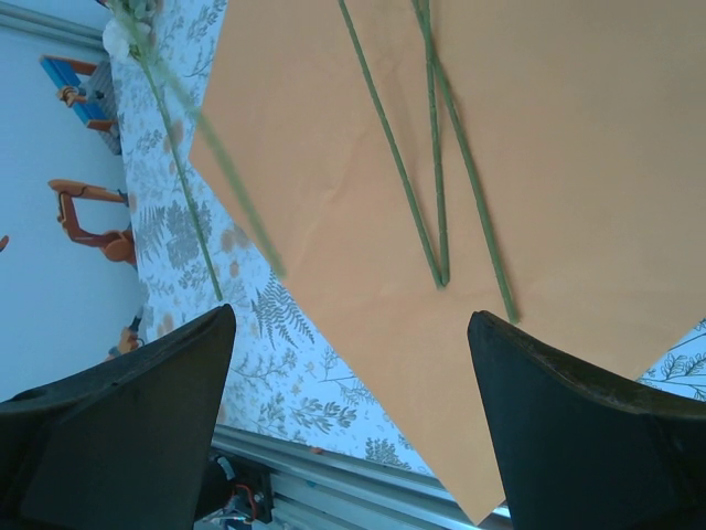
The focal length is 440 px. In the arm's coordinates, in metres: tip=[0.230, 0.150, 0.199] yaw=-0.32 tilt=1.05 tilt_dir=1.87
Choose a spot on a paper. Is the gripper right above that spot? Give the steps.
Paper: pixel (579, 94)
Spot straight below the gripper: (556, 277)
Offset right in the image: about 0.010 m
Offset up in the image: about 0.113 m
Image right, in the arm's axes = (cos(yaw), sin(yaw)) = (cos(-0.32), sin(-0.32)) = (0.949, -0.315)
Image up, in the arm's axes = (-sin(yaw), cos(yaw)) = (0.315, 0.949)
Move = offset right * image right + offset up * image up = 0.010 * (0.949, -0.315) + 0.113 * (0.315, 0.949) = (0.045, 0.104) m
New position = tip + move = (0.230, 0.150) + (0.045, 0.104) = (0.275, 0.254) m
Distance to move = sqrt(0.045^2 + 0.104^2) = 0.113 m
Lined up (within 0.02 m)? 0.113 >= 0.02, so no
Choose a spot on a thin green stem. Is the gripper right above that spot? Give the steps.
Thin green stem: pixel (393, 149)
Spot straight below the gripper: (556, 277)
Offset right in the image: about -0.134 m
Offset up in the image: about 0.096 m
Image right, in the arm's axes = (cos(yaw), sin(yaw)) = (cos(-0.32), sin(-0.32)) = (0.949, -0.315)
Image up, in the arm's axes = (-sin(yaw), cos(yaw)) = (0.315, 0.949)
Move = offset right * image right + offset up * image up = -0.134 * (0.949, -0.315) + 0.096 * (0.315, 0.949) = (-0.097, 0.133) m
New position = tip + move = (0.230, 0.150) + (-0.097, 0.133) = (0.133, 0.283) m
Distance to move = sqrt((-0.097)^2 + 0.133^2) = 0.165 m
Lined up (within 0.02 m)? 0.165 >= 0.02, so no
